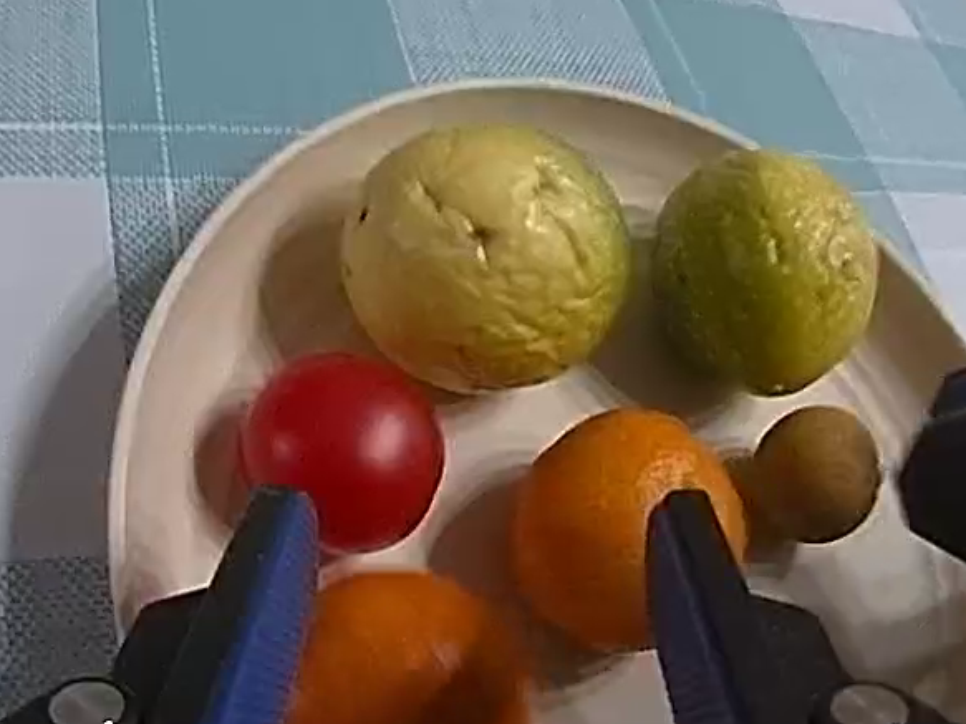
[request] Shove the green-yellow citrus away from the yellow guava: does it go left or right in this picture?
[reply] Right
[request] If the camera panned right, would the green-yellow citrus's distance from the centre of the view grow?
[reply] No
[request] Would pushing the larger orange at (x=393, y=704) away from the small brown fruit at (x=816, y=476) send it rightward in this image?
[reply] No
[request] To move the view from the small orange at (x=617, y=522) over to the larger orange at (x=393, y=704), should the frame pan right or left?
[reply] Left
[request] In a NumPy image array indexed as img[row, col] with row 0 at the top, is the row index of the yellow guava larger than that of the larger orange at (x=393, y=704)?
[reply] No
[request] Which fits the blank to make this false, farther from or closer to: 'the green-yellow citrus is ___ the camera than the larger orange at (x=393, y=704)'?
[reply] Closer to
